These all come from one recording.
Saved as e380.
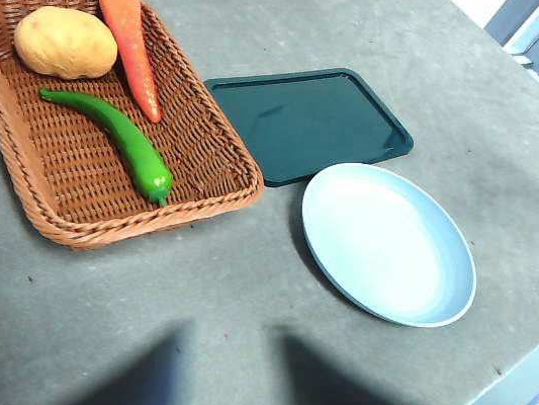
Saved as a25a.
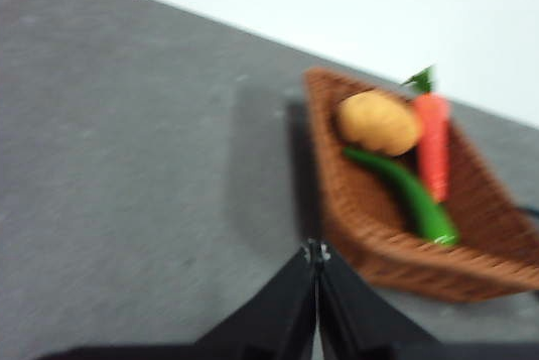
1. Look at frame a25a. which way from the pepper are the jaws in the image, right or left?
left
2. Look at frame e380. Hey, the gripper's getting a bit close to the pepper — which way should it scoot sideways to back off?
right
